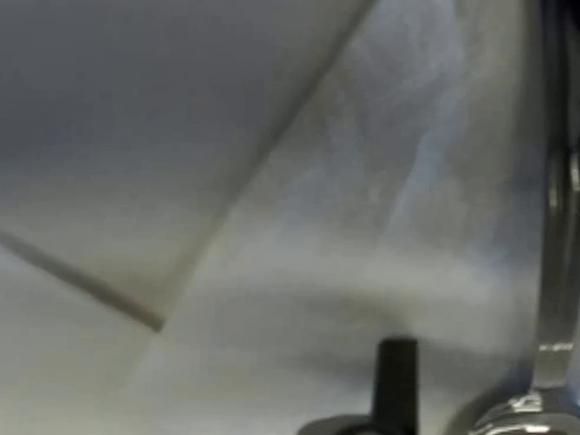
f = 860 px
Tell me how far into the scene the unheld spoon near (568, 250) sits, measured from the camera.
0.137 meters
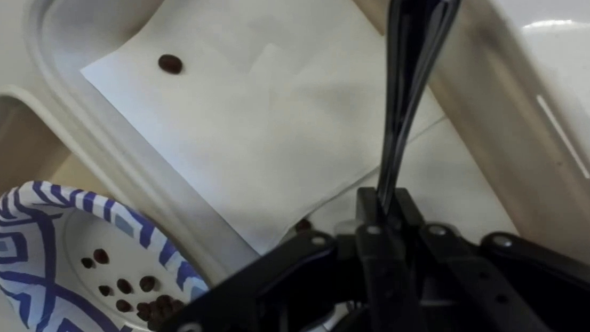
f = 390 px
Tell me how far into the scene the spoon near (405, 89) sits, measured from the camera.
0.128 meters
